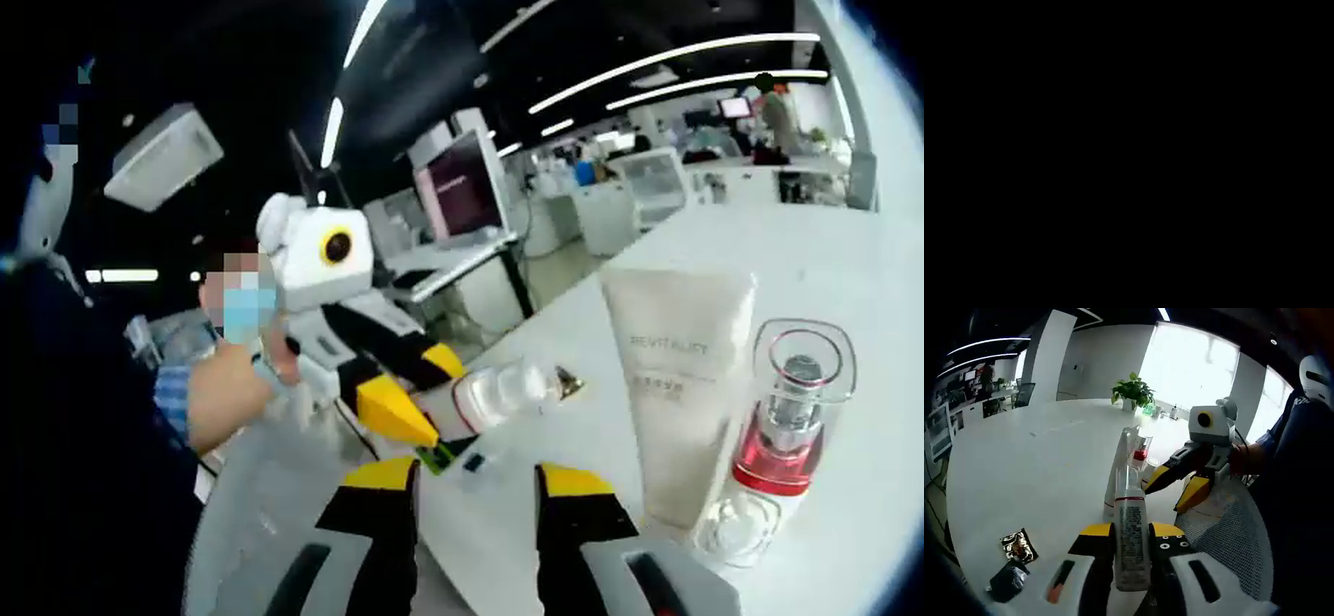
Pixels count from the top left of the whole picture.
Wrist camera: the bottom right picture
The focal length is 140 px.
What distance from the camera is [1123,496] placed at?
116 millimetres

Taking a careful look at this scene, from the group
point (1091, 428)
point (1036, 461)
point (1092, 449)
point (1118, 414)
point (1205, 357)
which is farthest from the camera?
point (1205, 357)

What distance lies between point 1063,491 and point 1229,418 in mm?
359

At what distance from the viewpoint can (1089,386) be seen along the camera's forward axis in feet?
9.15

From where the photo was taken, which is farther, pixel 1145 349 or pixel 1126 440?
pixel 1145 349

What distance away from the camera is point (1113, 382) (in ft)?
8.41

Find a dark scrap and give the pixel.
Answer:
[1007,581]

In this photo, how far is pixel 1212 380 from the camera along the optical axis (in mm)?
1800

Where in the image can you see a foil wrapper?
(1019, 546)

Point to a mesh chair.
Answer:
(1225, 533)

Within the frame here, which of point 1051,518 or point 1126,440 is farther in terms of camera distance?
point 1051,518

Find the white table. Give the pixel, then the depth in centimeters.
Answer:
(1033, 468), 30.2 centimeters

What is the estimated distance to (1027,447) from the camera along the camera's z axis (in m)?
0.37

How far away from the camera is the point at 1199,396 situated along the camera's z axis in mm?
2033

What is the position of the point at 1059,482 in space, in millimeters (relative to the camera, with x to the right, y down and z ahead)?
(-176, 51, 296)

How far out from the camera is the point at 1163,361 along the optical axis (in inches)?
78.80

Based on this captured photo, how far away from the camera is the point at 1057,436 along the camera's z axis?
1.599ft

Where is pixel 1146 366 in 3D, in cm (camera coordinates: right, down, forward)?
(28.6, -187.2, 217.3)

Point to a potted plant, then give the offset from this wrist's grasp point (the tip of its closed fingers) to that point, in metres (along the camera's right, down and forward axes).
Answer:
[1132,388], offset (0.012, -0.678, 0.913)

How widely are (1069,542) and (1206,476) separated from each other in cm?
23.8

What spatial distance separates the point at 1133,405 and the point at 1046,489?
1.03 metres

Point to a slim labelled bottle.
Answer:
(1130, 529)

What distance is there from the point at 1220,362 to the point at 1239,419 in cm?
112.5
